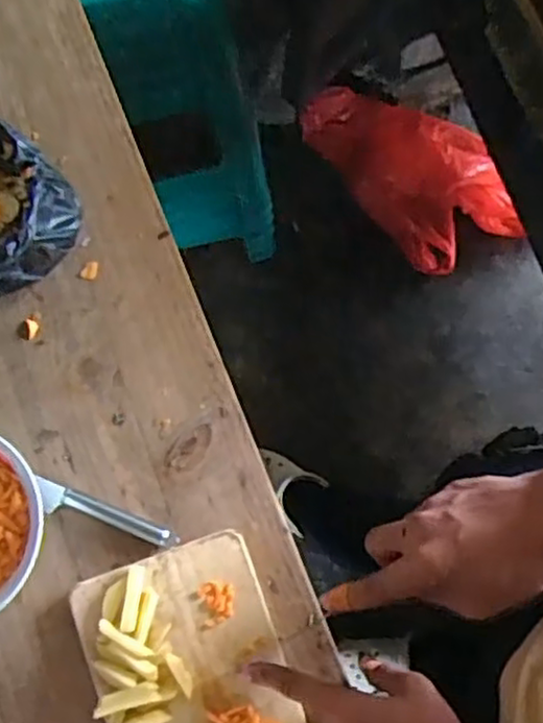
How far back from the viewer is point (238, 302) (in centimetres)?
145.7

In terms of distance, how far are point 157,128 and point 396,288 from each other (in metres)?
0.569

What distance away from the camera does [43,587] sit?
1.909 feet

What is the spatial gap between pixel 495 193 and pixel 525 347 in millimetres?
318

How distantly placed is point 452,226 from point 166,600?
115.0 centimetres

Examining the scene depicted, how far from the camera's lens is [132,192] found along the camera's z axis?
0.713 meters

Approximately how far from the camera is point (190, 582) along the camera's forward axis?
1.850 ft

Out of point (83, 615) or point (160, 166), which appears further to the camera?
point (160, 166)

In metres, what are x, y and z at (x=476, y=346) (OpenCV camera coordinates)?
(0.397, -0.025, 1.463)

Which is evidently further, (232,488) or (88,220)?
(88,220)

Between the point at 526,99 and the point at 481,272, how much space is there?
0.608m

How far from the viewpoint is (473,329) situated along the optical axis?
4.839ft

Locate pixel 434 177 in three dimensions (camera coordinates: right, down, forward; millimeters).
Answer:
(326, -363, 1543)

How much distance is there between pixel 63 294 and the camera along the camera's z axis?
668 mm

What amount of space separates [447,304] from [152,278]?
0.932 metres

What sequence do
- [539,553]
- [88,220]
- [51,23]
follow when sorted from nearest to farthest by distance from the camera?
[539,553], [88,220], [51,23]

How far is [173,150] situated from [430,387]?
63.7 cm

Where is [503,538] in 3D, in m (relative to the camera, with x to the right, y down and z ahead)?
(0.141, 0.108, 0.445)

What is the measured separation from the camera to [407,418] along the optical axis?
141.2cm

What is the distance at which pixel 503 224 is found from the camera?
5.005 feet

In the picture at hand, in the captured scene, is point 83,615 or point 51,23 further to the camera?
point 51,23

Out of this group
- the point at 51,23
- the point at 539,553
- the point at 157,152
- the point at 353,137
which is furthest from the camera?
the point at 353,137

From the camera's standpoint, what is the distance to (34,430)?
0.628 metres
